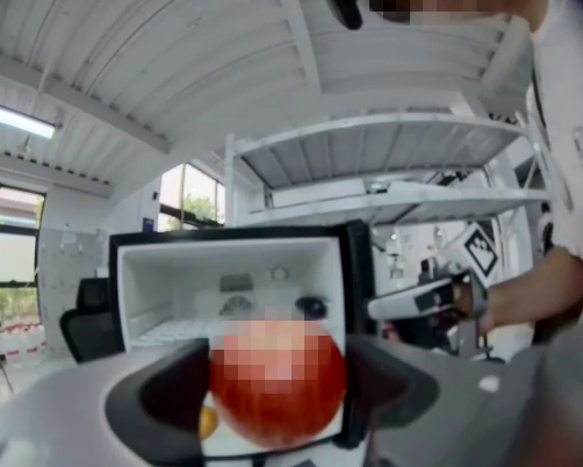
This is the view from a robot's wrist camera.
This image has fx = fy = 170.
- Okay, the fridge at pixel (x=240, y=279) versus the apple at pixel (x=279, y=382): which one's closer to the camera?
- That's the apple.
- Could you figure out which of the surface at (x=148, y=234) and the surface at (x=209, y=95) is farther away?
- Looks like the surface at (x=209, y=95).
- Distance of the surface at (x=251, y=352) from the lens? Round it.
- Looks like 9cm.
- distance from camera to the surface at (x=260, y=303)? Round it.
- 44cm or so.
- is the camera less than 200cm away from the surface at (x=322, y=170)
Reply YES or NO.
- YES
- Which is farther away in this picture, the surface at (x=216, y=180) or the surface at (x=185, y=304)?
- Farther: the surface at (x=216, y=180)
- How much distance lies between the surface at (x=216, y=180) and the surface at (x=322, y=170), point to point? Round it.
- Close to 529cm.
